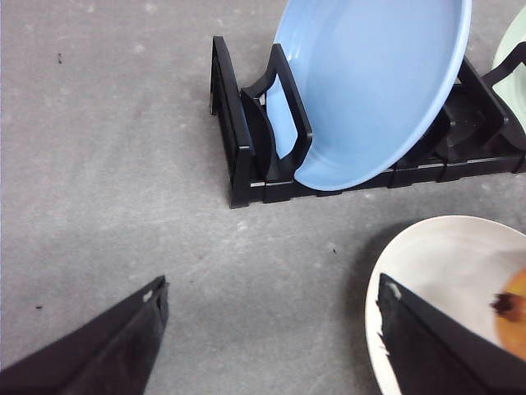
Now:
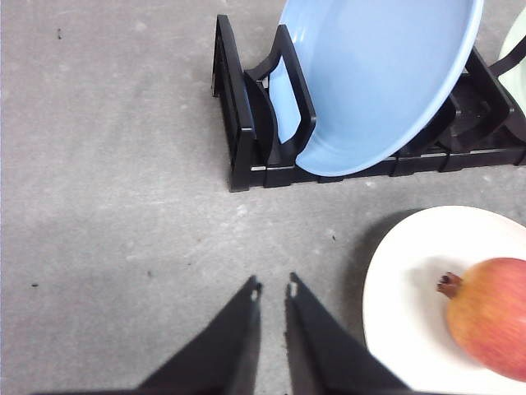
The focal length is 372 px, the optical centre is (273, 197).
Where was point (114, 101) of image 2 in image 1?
[115, 122]
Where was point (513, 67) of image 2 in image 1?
[507, 75]
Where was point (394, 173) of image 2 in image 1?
[392, 184]
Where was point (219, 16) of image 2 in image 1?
[214, 37]
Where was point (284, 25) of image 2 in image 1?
[279, 44]
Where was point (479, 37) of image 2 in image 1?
[472, 46]
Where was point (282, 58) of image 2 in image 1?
[277, 75]
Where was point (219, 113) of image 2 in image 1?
[217, 130]
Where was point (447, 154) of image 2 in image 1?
[444, 164]
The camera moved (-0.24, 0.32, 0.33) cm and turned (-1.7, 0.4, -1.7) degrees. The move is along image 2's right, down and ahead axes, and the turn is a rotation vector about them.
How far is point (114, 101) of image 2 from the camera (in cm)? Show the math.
Match in image 1: (115, 122)
Lens distortion: small
Without the rotation = (115, 122) rotated by (1.7, -0.4, 1.7) degrees = (113, 105)
Shift in y = 105 − 101 = 4 px, too small to triangulate
Depth ≈ 34.0 cm
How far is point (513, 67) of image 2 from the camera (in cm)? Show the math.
Match in image 1: (507, 75)
Lens distortion: small
Without the rotation = (507, 75) rotated by (1.7, -0.4, 1.7) degrees = (509, 70)
Shift in x = 509 − 513 = -4 px, too small to triangulate
Depth ≈ 40.1 cm
